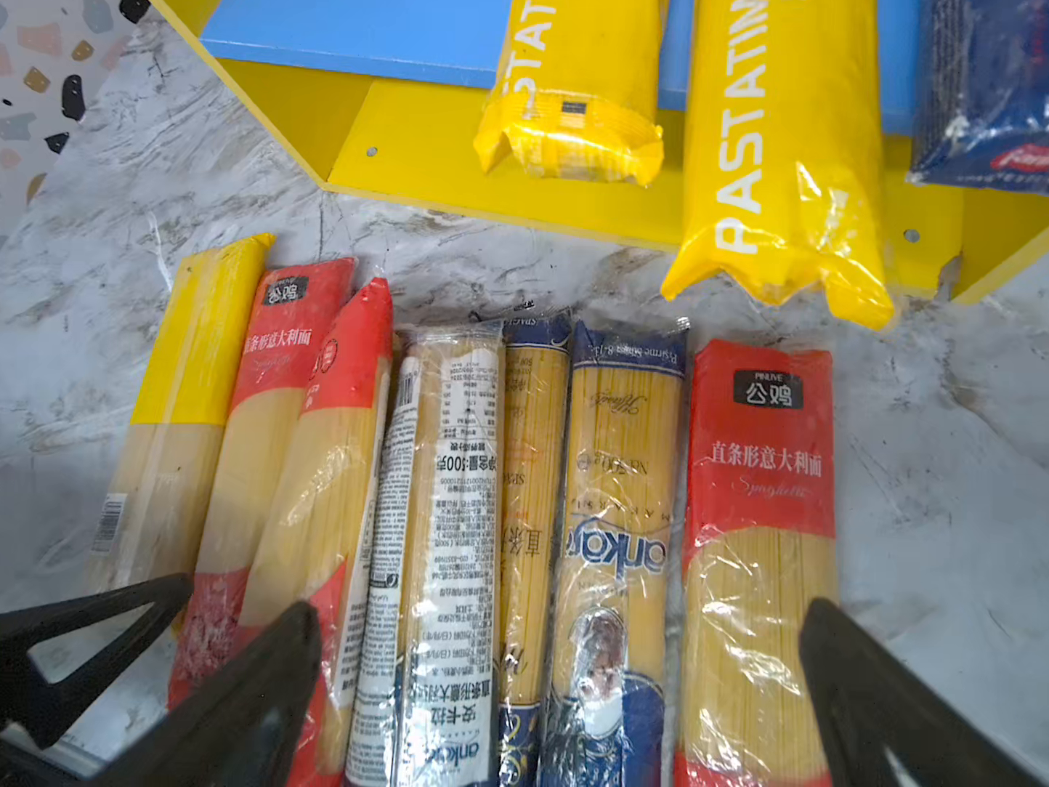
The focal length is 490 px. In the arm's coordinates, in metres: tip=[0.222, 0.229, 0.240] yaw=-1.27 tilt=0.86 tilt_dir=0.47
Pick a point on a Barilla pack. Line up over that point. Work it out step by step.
Barilla pack: at (1048, 91)
Going straight down, the gripper lands at: (622, 579)
Offset right in the picture ≈ 0.156 m
Offset up in the picture ≈ 0.143 m
Picture right, in the arm's axes = (cos(yaw), sin(yaw)) = (cos(-1.27), sin(-1.27)) = (0.296, -0.955)
Picture up, in the arm's axes = (-sin(yaw), cos(yaw)) = (0.955, 0.296)
Move = offset right · picture right + offset up · picture up = 0.156 · (0.296, -0.955) + 0.143 · (0.955, 0.296) = (0.183, -0.107) m
Target = tip + move = (0.222, 0.229) + (0.183, -0.107) = (0.405, 0.122) m
Distance to move = √(0.183² + (-0.107)²) = 0.212 m
Lined up before the move (within 0.02 m)? 0.212 ≥ 0.02, so no
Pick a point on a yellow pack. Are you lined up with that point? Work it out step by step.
Yellow pack: at (574, 98)
Going straight down, the gripper lands at: (622, 579)
Offset right in the picture ≈ 0.000 m
Offset up in the picture ≈ 0.175 m
Picture right, in the arm's axes = (cos(yaw), sin(yaw)) = (cos(-1.27), sin(-1.27)) = (0.296, -0.955)
Picture up, in the arm's axes = (-sin(yaw), cos(yaw)) = (0.955, 0.296)
Move = offset right · picture right + offset up · picture up = 0.000 · (0.296, -0.955) + 0.175 · (0.955, 0.296) = (0.167, 0.052) m
Target = tip + move = (0.222, 0.229) + (0.167, 0.052) = (0.389, 0.281) m
Distance to move = √(0.167² + 0.052²) = 0.175 m
Lined up (within 0.02 m)? 0.175 ≥ 0.02, so no
